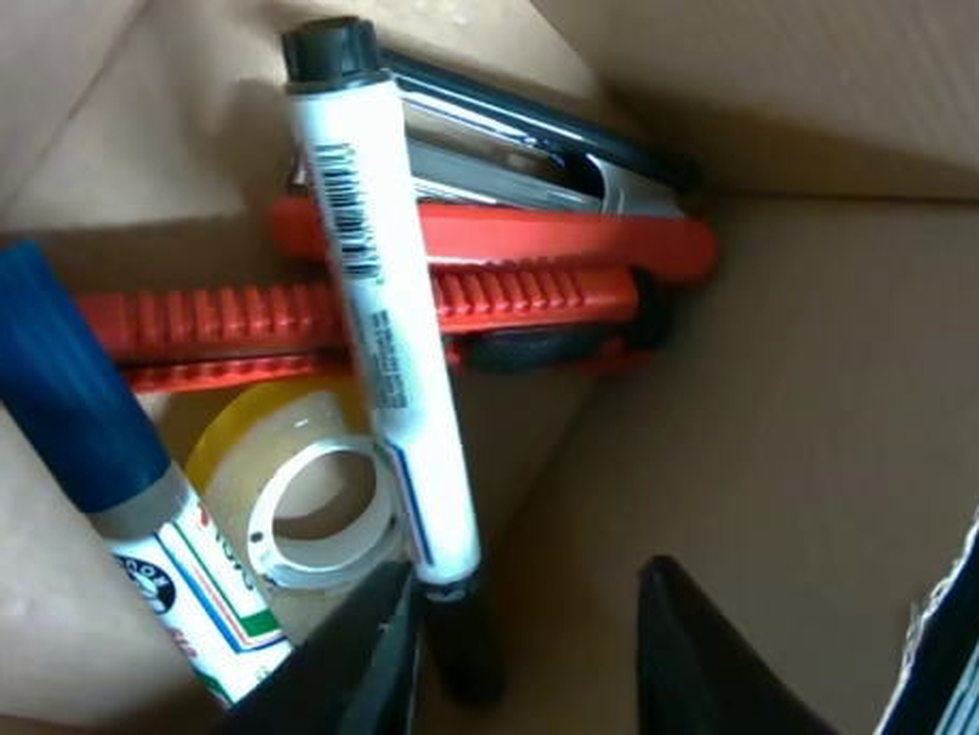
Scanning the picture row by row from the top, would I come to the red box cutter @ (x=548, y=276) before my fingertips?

Yes.

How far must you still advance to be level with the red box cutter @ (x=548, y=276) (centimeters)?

6.7 centimetres along the approach axis.

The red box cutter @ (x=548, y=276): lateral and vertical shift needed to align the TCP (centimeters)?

Correction is 0.7 centimetres right and 2.2 centimetres up.

